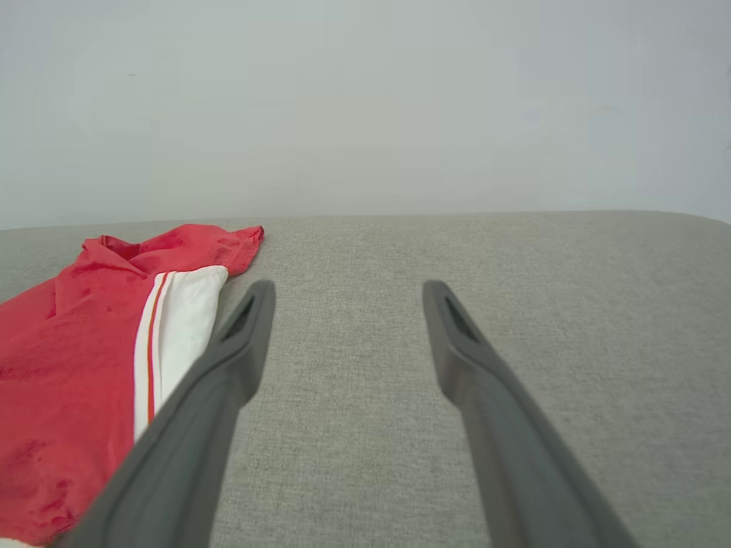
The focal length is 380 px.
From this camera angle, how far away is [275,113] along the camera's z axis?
524mm

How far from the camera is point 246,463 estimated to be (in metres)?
0.199

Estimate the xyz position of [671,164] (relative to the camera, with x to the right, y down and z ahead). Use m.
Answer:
(0.430, -0.154, 0.531)

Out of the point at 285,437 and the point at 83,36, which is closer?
the point at 285,437

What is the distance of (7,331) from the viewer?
23.9cm

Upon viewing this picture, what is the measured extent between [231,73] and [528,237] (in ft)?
1.437

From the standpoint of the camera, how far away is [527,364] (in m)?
0.244

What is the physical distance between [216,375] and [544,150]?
1.877 feet

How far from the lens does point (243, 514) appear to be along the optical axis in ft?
0.591

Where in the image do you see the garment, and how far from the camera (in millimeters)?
(10, 366), 212 millimeters

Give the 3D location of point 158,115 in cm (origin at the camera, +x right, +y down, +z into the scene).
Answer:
(-31.3, -24.0, 53.5)

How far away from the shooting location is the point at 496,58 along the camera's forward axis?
47.0 centimetres

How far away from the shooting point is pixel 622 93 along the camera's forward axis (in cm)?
48.4

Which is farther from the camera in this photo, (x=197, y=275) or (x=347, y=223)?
(x=347, y=223)

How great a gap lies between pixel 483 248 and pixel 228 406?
0.318m

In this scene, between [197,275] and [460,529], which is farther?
[197,275]

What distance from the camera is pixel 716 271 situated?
12.62 inches

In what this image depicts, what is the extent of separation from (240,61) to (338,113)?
14.9cm
